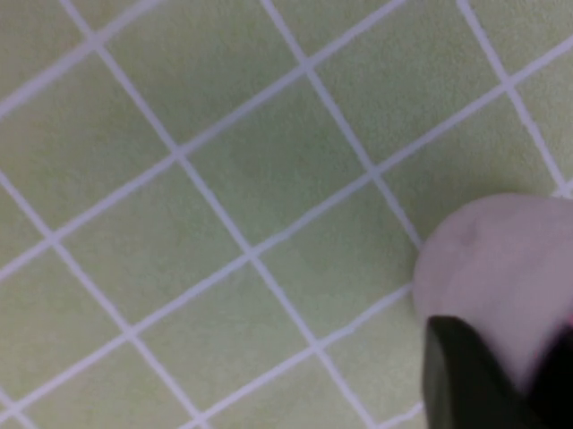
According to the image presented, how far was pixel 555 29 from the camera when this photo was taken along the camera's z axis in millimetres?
219

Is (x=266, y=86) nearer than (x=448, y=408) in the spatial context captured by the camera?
No

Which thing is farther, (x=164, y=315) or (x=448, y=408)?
(x=164, y=315)

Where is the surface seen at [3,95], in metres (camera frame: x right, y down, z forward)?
(-0.112, -0.049, 0.216)

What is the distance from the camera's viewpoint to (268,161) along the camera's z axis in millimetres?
224

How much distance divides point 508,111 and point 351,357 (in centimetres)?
12.3

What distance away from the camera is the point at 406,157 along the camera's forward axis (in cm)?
22.3

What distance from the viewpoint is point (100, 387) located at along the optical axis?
237 millimetres

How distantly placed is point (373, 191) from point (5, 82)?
0.153 metres

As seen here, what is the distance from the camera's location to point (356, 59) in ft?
0.722

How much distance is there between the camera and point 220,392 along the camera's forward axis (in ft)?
0.787

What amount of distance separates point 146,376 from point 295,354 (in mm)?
65

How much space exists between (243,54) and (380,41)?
0.055 meters

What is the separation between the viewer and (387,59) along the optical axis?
0.221m

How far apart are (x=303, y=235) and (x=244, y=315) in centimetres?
4.3

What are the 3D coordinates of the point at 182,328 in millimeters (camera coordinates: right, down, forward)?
(-45, 47, 234)

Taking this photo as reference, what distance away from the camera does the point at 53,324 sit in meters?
0.231

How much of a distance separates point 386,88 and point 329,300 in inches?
3.66

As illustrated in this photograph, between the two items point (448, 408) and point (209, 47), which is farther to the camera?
point (209, 47)

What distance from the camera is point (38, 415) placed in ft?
0.779

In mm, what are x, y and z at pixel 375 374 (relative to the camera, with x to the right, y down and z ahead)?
(39, 68, 241)
